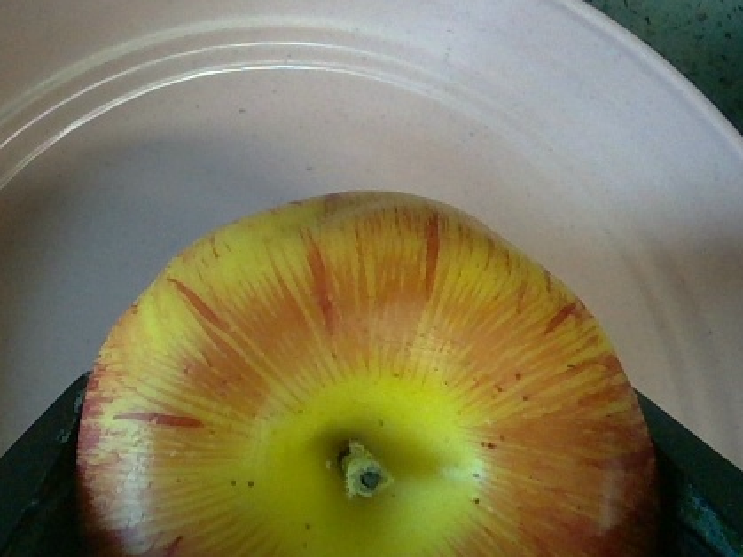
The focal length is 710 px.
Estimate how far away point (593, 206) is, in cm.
14.4
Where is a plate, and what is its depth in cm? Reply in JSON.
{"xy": [160, 84], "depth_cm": 14.4}
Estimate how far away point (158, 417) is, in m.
0.07
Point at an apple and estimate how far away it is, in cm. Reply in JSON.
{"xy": [366, 433], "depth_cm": 7.1}
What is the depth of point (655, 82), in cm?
13.1
